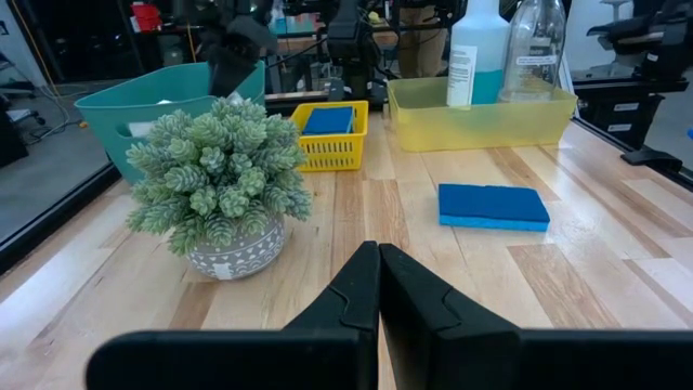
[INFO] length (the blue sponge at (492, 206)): 4.1 inches
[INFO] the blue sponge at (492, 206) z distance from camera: 14.2 inches
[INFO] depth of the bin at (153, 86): 22.9 inches
